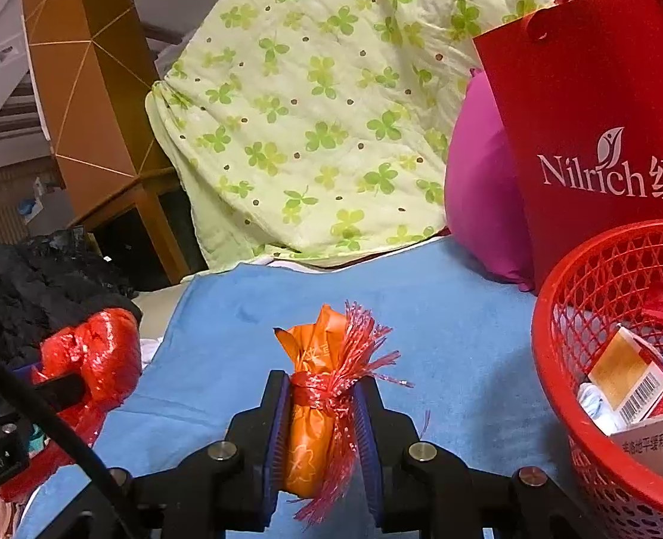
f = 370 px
How much distance separates the camera from pixel <527, 412>? Reply in plain English. Answer: It's 27.2 cm away.
How much distance separates the camera from pixel <77, 226>? Reply in plain English. Answer: It's 110.1 cm away.
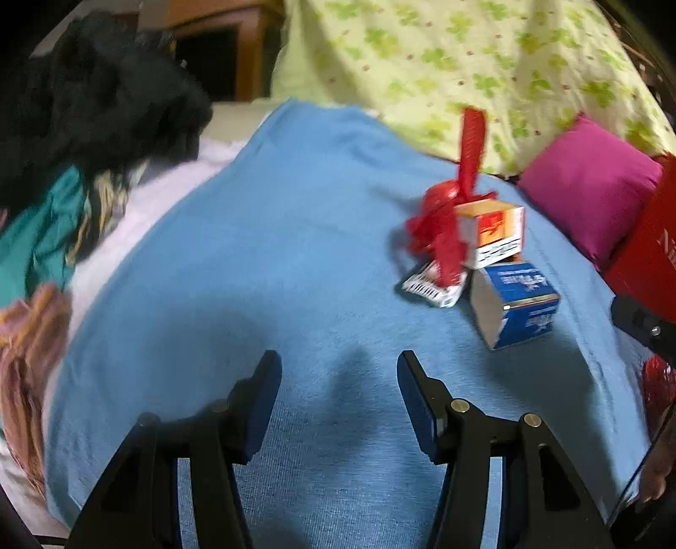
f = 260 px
How much distance separates the camera from pixel <177, 402>? Reply in plain English. Answer: It's 13.1 cm away.
How much distance separates the camera from pixel <327, 167>? Reply in plain English. Answer: It's 39.1 cm away.
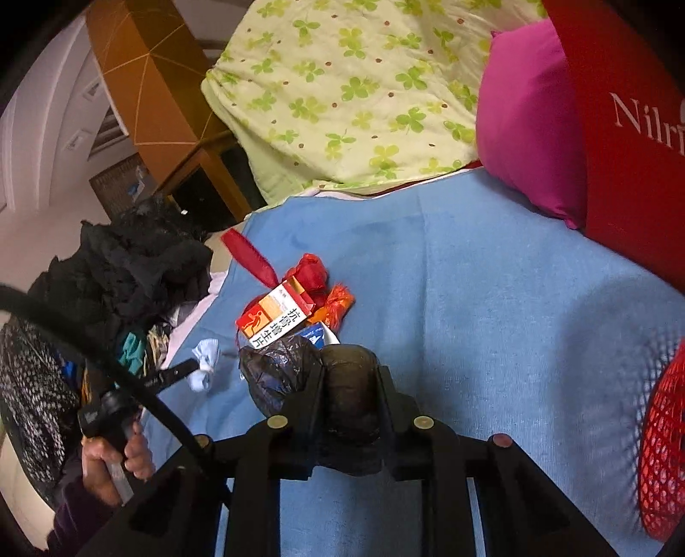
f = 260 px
How much distance separates the camera from pixel <238, 281>? Reply in plain English. Answer: It's 60.5 cm away.
How much distance separates the camera from pixel <278, 395>? Reply in plain English. Answer: It's 14.1 cm away.
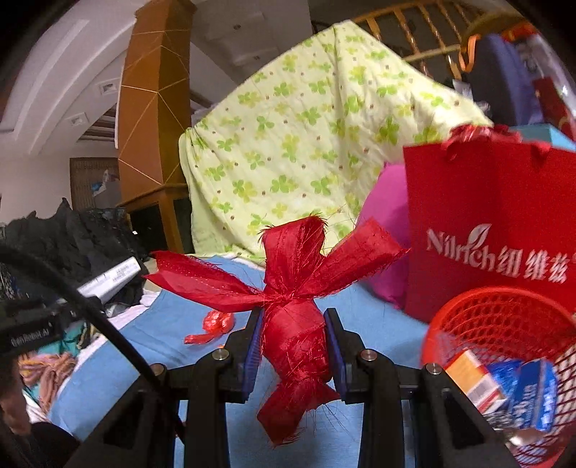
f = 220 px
How much distance separates the camera from pixel <192, 282>? Reply in plain English. Answer: It's 13.6 cm away.
How much distance separates the camera from pixel <357, 179>? Reply in plain English. Answer: It's 85.9 cm away.
